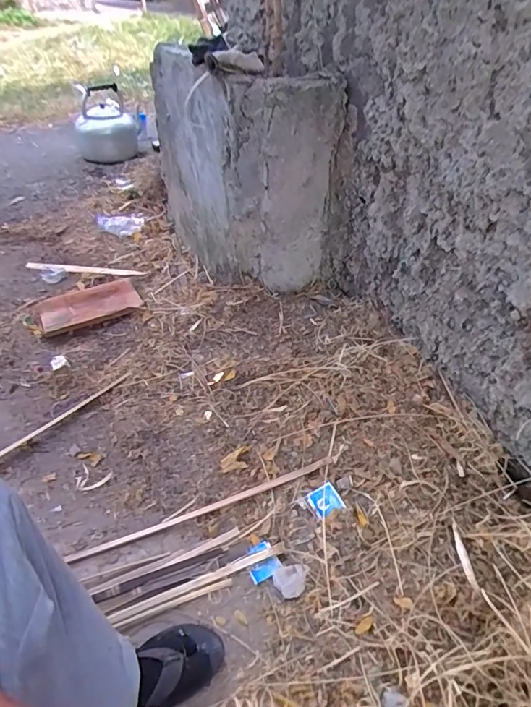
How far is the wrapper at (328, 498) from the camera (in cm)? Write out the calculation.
Opposite edges: (327, 482), (343, 509)
Actual size ≈ 6.5 cm
Size in the image = √((343 − 327)² + (509 − 482)²) = 31 px
Focal length ≈ 470 px
Depth = focal length × actual size / size in the image = 470 × 6.5 / 31 = 98.5 cm
